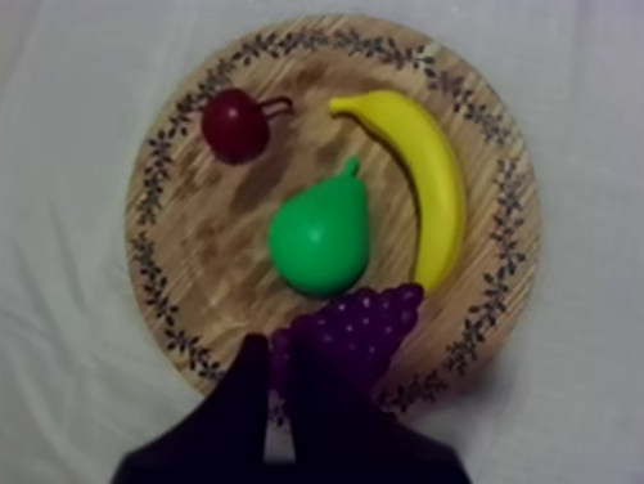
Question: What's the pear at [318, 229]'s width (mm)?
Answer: 71 mm

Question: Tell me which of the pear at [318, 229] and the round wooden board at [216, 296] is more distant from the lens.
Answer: the round wooden board

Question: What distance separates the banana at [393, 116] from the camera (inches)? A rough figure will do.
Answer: 13 in

